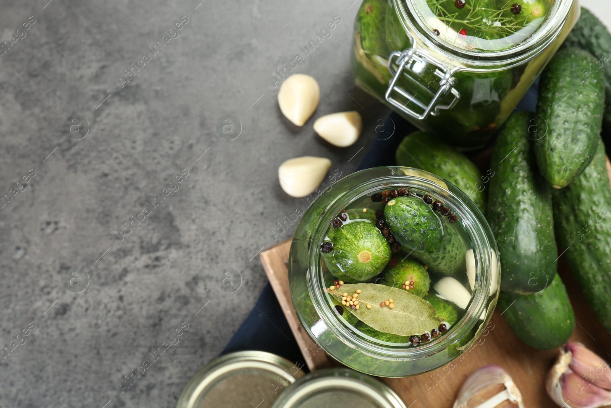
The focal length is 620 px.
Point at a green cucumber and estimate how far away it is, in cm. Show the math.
Pixel: (521, 211)
Endpoints: (511, 116), (529, 293)
Apparent size = √((529 - 511)² + (293 - 116)²) = 178 px
Actual size ≈ 10.0 cm
Distance = focal length · actual size / apparent size = 620 · 10.0 / 178 = 34.8 cm
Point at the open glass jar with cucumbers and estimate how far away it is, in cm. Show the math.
Pixel: (393, 272)
Endpoints: (301, 220), (486, 323)
Apparent size = √((486 - 301)² + (323 - 220)²) = 212 px
Actual size ≈ 10.1 cm
Distance = focal length · actual size / apparent size = 620 · 10.1 / 212 = 29.5 cm
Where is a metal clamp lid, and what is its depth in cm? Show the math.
Pixel: (411, 98)
Endpoints: (389, 56), (451, 108)
Apparent size = √((451 - 389)² + (108 - 56)²) = 81 px
Actual size ≈ 4.2 cm
Distance = focal length · actual size / apparent size = 620 · 4.2 / 81 = 32.1 cm
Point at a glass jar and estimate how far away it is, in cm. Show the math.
Pixel: (347, 334)
Endpoints: (290, 253), (495, 303)
Apparent size = √((495 - 290)² + (303 - 253)²) = 211 px
Actual size ≈ 10.3 cm
Distance = focal length · actual size / apparent size = 620 · 10.3 / 211 = 30.3 cm
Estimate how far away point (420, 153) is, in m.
0.365
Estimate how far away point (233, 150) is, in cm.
42.6
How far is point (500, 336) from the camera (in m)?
0.380
